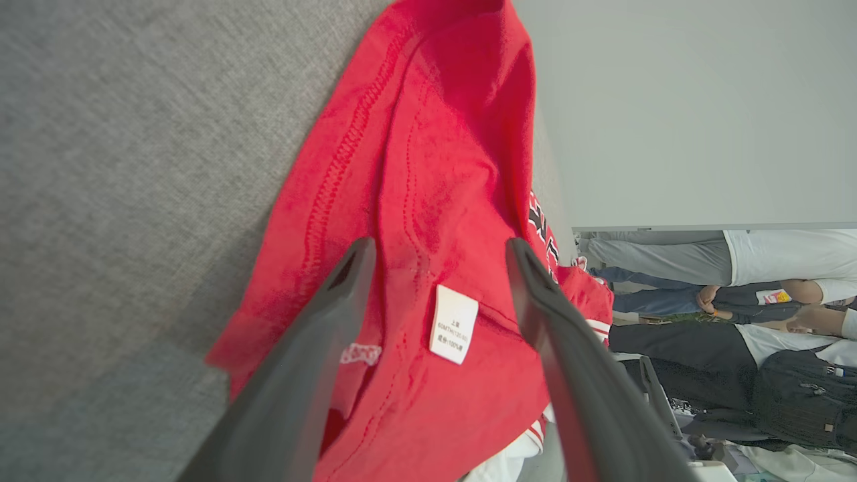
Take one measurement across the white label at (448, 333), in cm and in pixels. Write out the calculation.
Real span ≈ 2.9 cm
Edges: (443, 357), (458, 292)
Span in pixels = √((458 - 443)² + (357 - 292)²) = 67 px
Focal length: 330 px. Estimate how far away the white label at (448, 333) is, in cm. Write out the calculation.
Distance from the camera = focal length · real span / span in pixels = 330 · 2.9 / 67 = 14.3 cm
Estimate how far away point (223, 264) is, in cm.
8.0
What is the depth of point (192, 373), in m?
0.08
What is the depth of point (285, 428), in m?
0.06
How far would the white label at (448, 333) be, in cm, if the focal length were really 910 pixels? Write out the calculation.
Distance from the camera = focal length · real span / span in pixels = 910 · 2.9 / 67 = 39.4 cm
